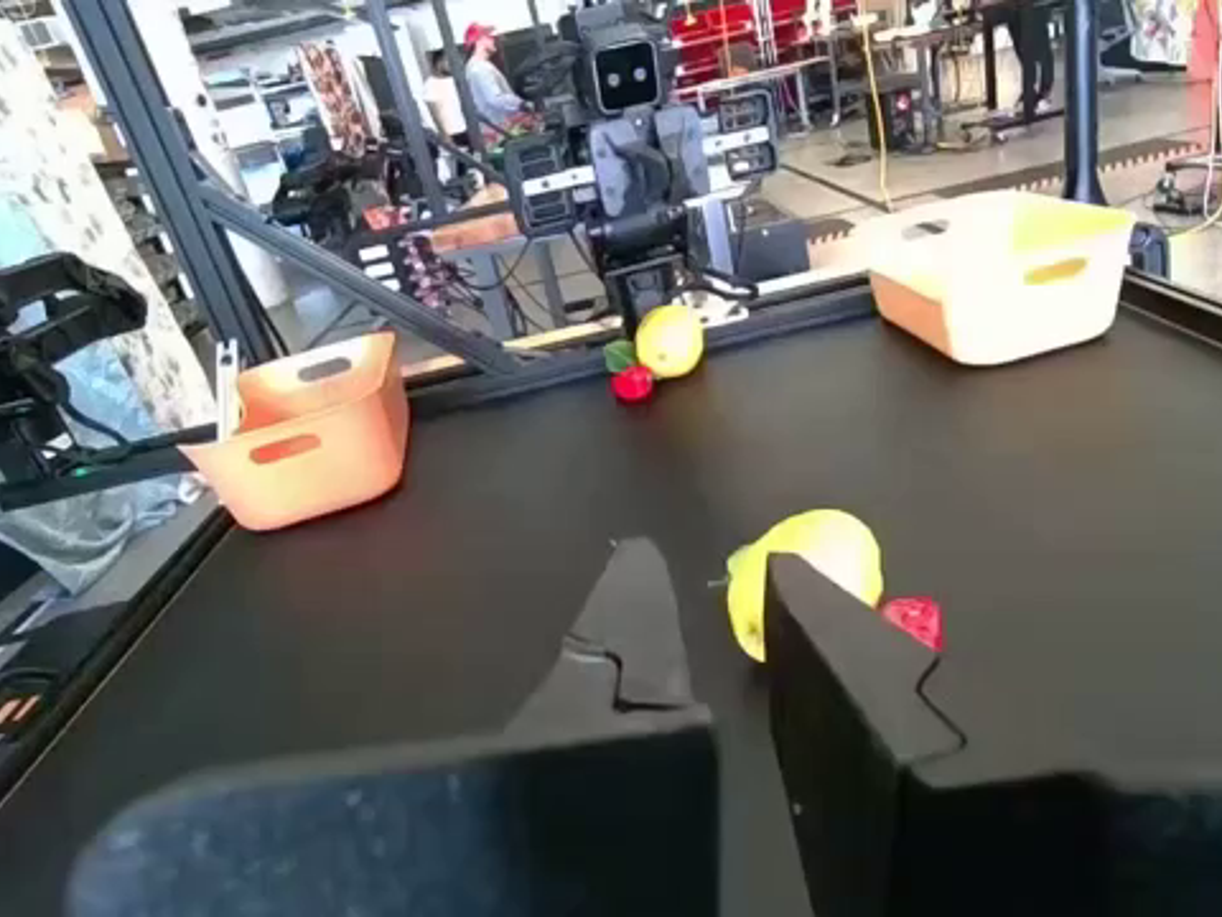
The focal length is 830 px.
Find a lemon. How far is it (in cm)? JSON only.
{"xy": [670, 340], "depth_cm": 67.6}
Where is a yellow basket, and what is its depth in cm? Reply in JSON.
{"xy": [999, 289], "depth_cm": 54.8}
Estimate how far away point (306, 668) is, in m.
0.424
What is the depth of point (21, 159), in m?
2.469
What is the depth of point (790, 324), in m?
0.744
